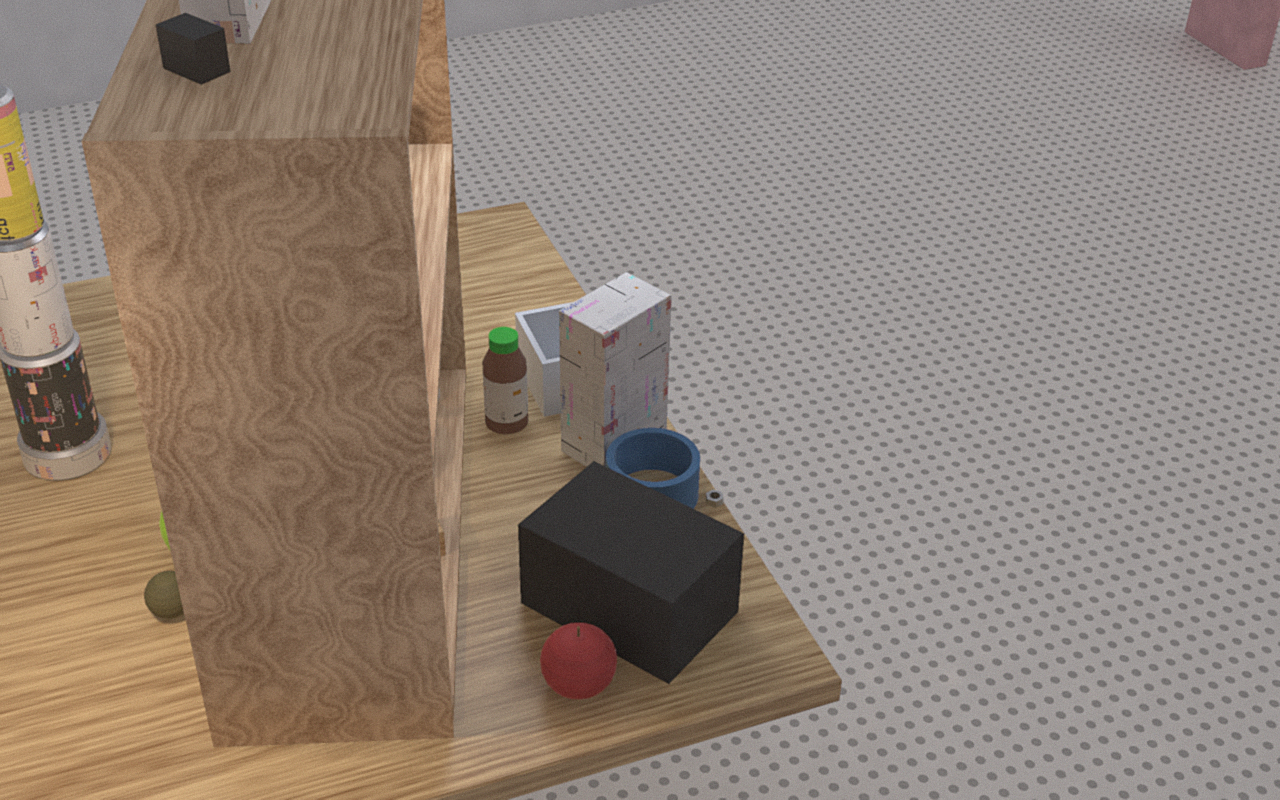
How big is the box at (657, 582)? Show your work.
True span ≈ 20.0 cm
Edges: (531, 513), (728, 621)
Apparent span = √((728 - 531)² + (621 - 513)²) = 225 px
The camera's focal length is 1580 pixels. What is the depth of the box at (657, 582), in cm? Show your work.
Depth = focal length × true span / apparent span = 1580 × 20.0 / 225 = 140.4 cm
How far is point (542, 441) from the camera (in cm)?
162.1
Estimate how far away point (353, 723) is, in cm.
128.7
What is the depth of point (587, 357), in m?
1.505
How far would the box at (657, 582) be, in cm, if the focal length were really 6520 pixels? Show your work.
Depth = focal length × true span / apparent span = 6520 × 20.0 / 225 = 579.6 cm
